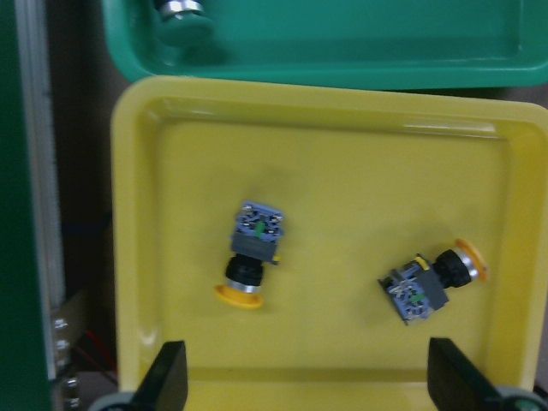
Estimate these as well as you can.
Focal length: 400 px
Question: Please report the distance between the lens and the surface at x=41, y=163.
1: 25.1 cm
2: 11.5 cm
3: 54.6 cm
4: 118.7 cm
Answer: 1

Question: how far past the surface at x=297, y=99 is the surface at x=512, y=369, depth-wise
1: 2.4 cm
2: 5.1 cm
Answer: 2

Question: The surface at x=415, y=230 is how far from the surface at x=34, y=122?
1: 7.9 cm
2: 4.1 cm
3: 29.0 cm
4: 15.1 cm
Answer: 3

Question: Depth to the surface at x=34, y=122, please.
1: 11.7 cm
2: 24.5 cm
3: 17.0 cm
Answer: 2

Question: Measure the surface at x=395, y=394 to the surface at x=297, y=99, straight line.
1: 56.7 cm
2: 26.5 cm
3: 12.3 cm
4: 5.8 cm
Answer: 2

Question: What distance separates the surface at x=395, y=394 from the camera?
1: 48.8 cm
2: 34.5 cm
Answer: 2

